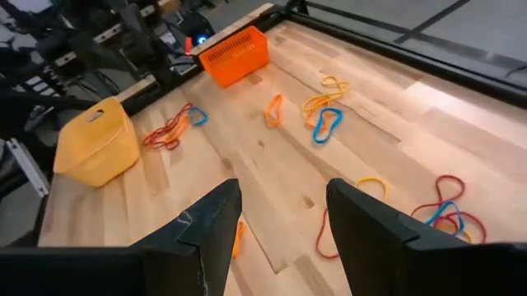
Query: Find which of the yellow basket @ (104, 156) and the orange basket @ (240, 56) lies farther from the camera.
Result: Depth comparison of the yellow basket @ (104, 156) and the orange basket @ (240, 56): the farther is the orange basket.
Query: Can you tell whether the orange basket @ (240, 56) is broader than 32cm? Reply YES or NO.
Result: NO
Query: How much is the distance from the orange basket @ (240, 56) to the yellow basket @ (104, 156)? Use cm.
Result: A string stretched from the orange basket @ (240, 56) to the yellow basket @ (104, 156) would measure 33.5cm.
